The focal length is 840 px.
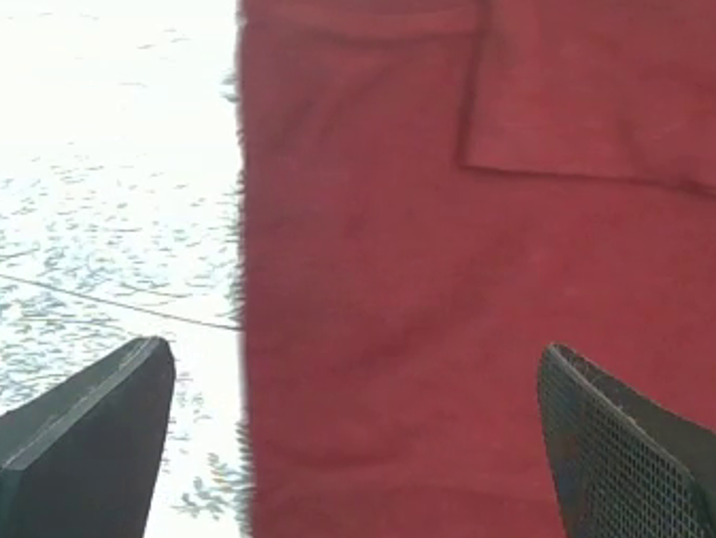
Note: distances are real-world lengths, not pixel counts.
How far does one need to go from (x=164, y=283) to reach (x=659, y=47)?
0.531 ft

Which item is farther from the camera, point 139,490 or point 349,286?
point 349,286

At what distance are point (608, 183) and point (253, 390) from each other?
122mm

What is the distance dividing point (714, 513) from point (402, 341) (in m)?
0.171

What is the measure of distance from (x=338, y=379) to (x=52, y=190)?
9.7 cm

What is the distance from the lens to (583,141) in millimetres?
247

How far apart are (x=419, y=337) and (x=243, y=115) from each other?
0.082 metres

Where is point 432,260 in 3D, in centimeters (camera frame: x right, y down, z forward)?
(2.2, -0.3, 24.6)

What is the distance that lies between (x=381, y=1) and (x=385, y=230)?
2.58 inches

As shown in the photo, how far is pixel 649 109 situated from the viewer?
0.816 feet

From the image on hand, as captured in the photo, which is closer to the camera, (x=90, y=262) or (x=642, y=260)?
(x=90, y=262)

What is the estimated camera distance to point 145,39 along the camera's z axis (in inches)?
9.03

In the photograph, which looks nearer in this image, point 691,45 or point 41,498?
point 41,498

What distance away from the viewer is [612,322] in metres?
0.255

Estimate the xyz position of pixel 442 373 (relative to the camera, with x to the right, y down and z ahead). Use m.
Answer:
(0.025, 0.031, 0.250)

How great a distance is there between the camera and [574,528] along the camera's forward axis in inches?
4.92

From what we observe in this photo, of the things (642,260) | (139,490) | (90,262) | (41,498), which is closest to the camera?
(41,498)

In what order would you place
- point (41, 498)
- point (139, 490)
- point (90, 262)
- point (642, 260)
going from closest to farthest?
point (41, 498) → point (139, 490) → point (90, 262) → point (642, 260)

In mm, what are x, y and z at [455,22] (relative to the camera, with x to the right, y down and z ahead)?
(28, -71, 240)

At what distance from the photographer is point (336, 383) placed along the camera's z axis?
246mm

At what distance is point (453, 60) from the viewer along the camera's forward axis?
241mm

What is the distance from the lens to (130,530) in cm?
12.7

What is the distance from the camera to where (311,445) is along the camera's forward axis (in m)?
0.247
